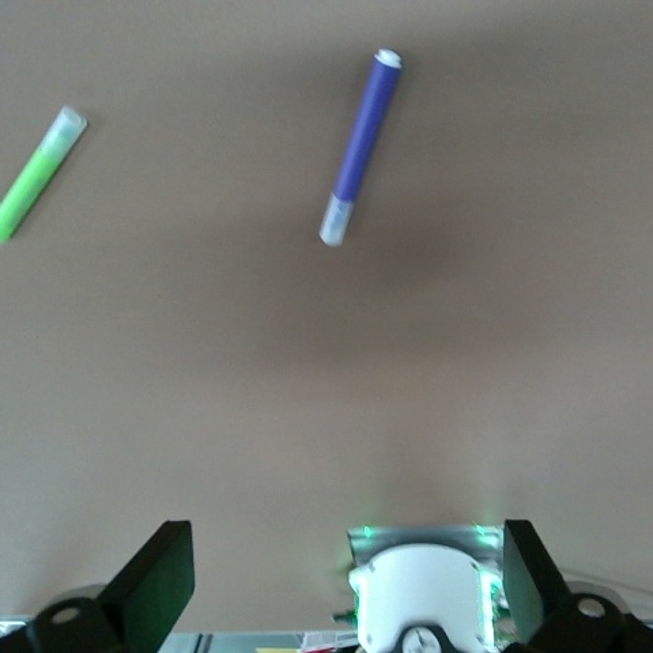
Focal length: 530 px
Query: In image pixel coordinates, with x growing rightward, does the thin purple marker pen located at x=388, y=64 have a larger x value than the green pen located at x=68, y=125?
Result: yes
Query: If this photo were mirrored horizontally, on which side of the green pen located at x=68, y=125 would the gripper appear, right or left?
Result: left
